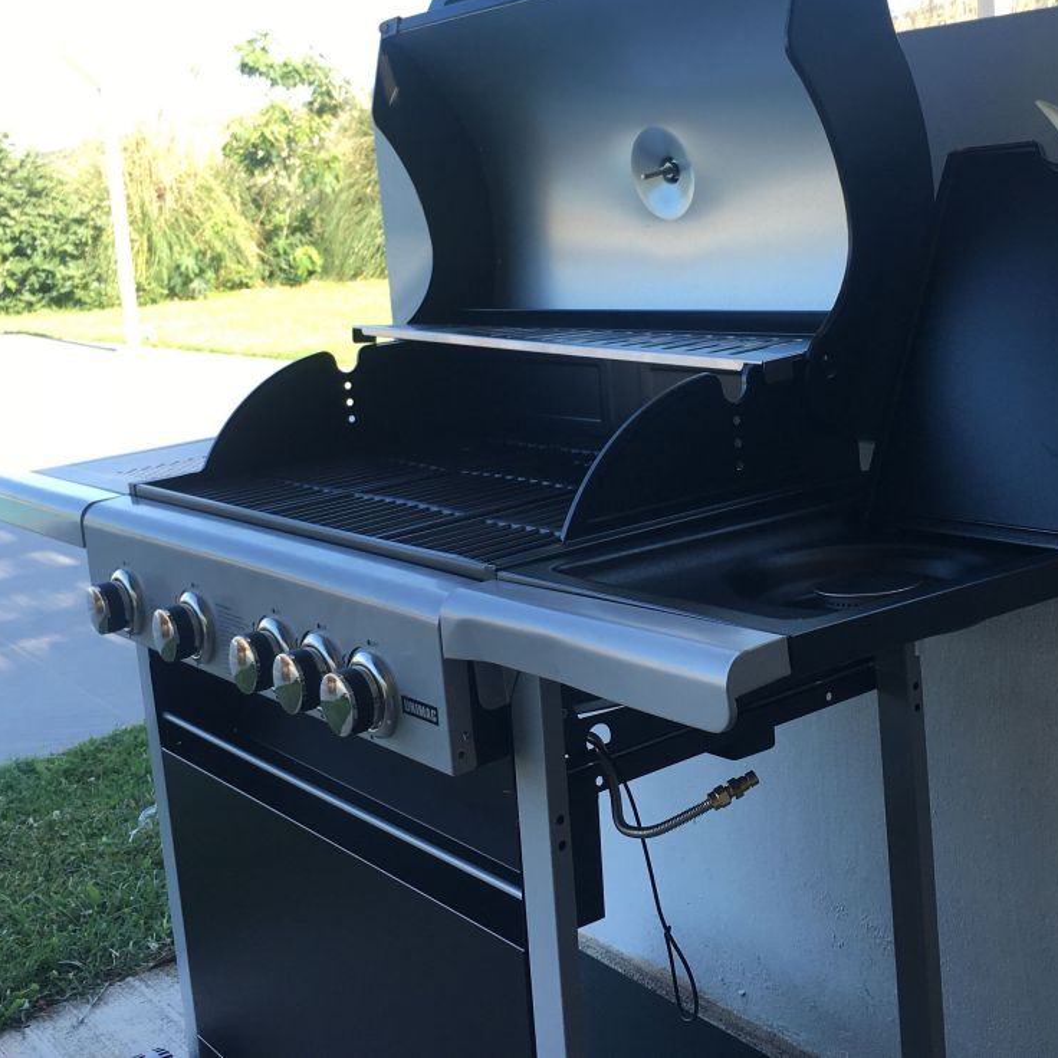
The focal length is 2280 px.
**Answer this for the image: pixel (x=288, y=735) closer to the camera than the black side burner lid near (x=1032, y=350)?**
no

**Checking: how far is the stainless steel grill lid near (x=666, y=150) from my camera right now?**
8.3 feet

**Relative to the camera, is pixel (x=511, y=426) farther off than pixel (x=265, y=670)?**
yes

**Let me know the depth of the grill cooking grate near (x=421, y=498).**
8.1 feet

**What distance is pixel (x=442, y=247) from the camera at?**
9.1 feet

